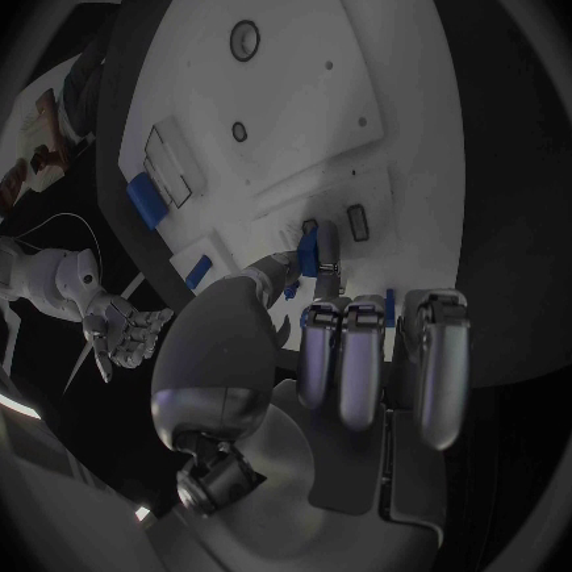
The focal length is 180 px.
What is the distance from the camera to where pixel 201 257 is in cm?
22.1

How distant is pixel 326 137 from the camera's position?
0.090 metres

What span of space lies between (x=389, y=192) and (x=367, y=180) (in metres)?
0.015

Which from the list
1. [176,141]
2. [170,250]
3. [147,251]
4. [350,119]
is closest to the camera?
[350,119]

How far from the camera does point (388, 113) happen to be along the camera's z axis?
0.072 m

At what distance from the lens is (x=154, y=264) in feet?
1.286

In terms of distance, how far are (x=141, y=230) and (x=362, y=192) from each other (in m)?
0.424

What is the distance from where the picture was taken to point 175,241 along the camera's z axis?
25.4 centimetres

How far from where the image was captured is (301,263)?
129mm

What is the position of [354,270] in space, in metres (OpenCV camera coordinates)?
(0.061, -0.011, 0.154)

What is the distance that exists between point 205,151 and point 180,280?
29.4 centimetres

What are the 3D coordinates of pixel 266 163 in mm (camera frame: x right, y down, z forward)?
(-14, -70, 116)

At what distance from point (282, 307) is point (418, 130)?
0.690 feet

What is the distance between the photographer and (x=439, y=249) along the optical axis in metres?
0.104

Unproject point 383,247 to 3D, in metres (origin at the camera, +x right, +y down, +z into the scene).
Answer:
(0.071, -0.022, 0.118)

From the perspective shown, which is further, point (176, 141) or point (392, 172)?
point (176, 141)

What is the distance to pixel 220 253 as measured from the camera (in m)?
0.203

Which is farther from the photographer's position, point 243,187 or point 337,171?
point 243,187

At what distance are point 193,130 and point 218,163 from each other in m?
0.036

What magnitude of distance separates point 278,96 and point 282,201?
6.7 cm

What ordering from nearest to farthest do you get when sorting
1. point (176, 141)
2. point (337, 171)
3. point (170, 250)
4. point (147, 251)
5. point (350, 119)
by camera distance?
point (350, 119)
point (337, 171)
point (176, 141)
point (170, 250)
point (147, 251)

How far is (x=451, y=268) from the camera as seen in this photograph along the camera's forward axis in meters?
0.106

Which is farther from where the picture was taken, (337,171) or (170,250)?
(170,250)
